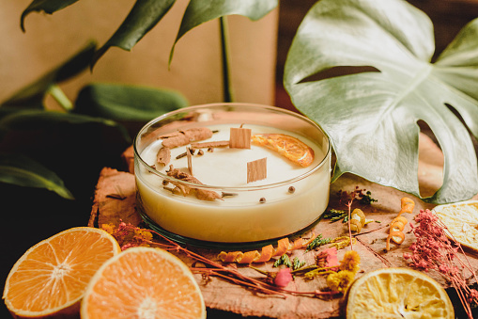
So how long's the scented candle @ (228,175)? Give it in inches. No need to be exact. It comes to about 5 inches.
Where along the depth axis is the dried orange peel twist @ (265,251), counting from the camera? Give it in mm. Looks like 436 millimeters.
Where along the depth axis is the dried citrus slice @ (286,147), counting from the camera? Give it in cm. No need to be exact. Close to 48 centimeters.
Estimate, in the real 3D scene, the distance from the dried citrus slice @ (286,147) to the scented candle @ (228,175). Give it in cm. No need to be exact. My estimate is 5 centimeters.
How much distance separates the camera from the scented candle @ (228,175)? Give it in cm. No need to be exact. Depth: 46 centimeters.
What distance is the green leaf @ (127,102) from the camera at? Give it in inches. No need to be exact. It's roughly 29 inches from the lens.
